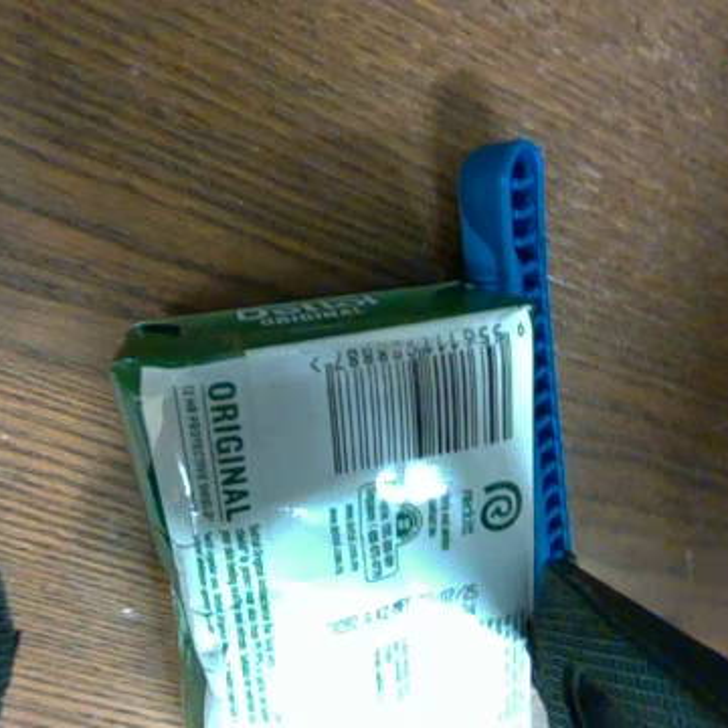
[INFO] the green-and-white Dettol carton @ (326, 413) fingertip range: 3.2 cm
